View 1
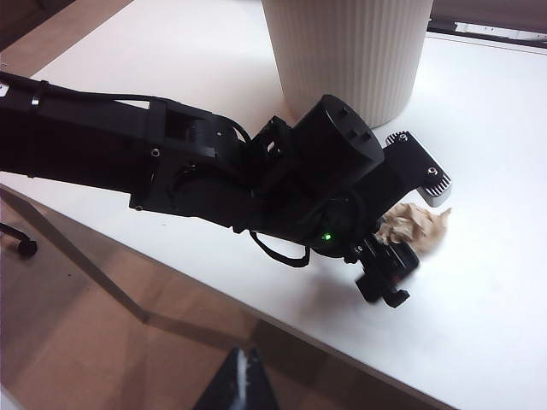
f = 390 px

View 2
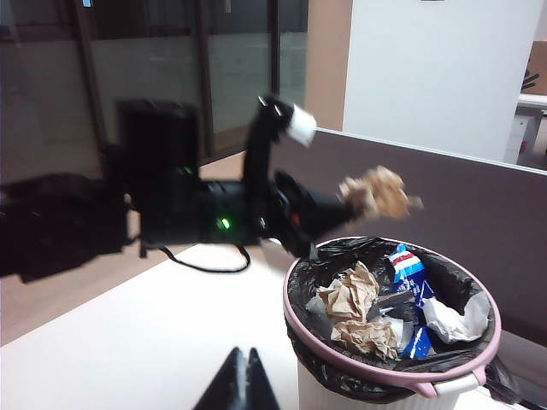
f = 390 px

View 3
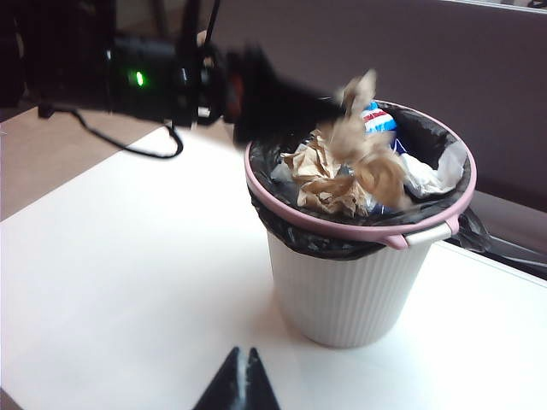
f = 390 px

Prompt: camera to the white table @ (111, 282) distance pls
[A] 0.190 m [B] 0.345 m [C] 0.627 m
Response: C

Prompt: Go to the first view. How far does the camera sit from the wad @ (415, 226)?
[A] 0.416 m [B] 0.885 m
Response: A

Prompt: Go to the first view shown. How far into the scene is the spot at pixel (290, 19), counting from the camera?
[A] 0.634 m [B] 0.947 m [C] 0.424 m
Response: C

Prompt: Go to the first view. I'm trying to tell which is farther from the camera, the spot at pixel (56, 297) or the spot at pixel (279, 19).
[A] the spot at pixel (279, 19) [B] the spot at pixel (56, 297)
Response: B

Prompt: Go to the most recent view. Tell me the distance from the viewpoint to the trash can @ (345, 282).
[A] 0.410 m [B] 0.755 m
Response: A

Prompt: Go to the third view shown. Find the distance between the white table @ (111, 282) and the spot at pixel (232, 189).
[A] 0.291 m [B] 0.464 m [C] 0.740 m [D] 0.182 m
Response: A

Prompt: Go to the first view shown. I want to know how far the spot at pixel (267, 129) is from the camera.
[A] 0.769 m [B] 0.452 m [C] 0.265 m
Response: C

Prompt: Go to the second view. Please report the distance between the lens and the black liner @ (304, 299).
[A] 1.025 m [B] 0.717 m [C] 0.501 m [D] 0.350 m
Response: C

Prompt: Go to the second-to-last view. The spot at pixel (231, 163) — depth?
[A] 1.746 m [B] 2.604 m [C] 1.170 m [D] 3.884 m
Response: D

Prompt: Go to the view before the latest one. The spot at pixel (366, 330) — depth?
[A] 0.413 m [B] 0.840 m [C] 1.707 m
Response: A

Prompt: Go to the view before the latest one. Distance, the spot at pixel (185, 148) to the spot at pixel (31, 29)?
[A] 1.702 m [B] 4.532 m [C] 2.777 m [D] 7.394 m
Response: C

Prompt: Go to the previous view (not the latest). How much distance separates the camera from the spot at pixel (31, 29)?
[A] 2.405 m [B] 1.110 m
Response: A

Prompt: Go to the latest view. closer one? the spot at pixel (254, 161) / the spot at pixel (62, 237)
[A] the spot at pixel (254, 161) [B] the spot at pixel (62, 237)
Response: A

